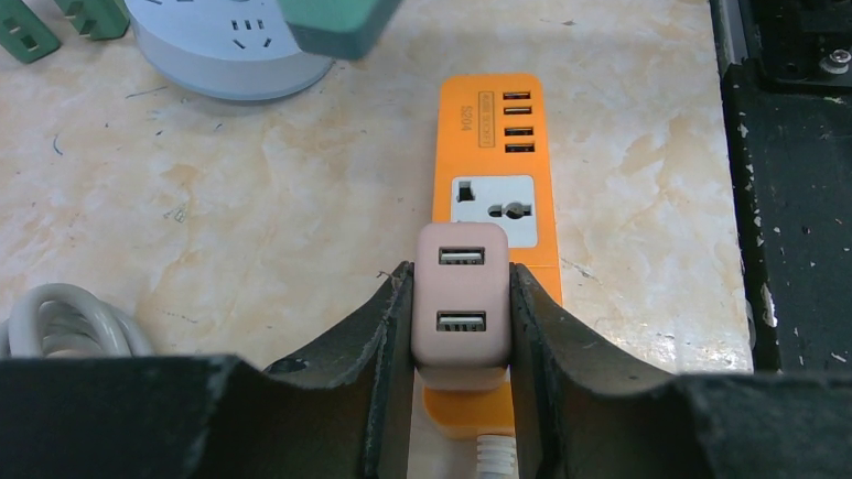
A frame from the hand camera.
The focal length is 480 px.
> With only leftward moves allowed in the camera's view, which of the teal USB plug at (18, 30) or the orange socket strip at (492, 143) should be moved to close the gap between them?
the orange socket strip
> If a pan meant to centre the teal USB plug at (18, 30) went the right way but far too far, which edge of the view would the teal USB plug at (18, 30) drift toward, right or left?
right
